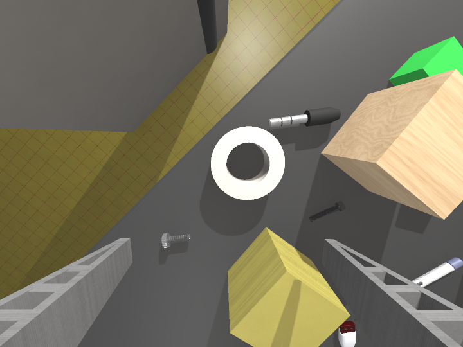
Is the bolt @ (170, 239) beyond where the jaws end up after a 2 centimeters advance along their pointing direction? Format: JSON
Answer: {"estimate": true}
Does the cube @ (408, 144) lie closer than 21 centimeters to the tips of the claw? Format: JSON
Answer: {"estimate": true}
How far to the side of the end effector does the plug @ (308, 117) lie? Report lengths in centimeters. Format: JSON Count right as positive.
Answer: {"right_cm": 6.1}
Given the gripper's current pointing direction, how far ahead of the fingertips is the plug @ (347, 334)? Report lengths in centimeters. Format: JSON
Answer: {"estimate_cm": 6.5}
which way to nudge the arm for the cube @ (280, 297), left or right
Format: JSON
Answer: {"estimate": "right"}
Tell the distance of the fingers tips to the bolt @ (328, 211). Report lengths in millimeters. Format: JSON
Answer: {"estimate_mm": 109}
